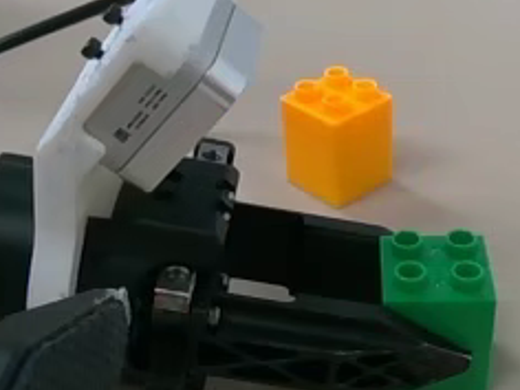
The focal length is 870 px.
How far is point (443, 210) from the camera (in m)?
0.328
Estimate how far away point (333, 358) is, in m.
0.225
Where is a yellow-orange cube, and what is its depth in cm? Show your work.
Pixel: (340, 111)
Endpoints: (285, 136), (393, 136)
Span in the image = 393 − 285 = 108 px
Physical span ≈ 4.0 cm
Depth = focal length × physical span ÷ span in the image = 870 × 4.0 ÷ 108 = 32.2 cm
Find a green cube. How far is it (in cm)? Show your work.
Pixel: (437, 276)
Endpoints: (402, 316), (494, 316)
Span in the image = 494 − 402 = 92 px
Physical span ≈ 2.4 cm
Depth = focal length × physical span ÷ span in the image = 870 × 2.4 ÷ 92 = 22.7 cm
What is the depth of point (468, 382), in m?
0.243
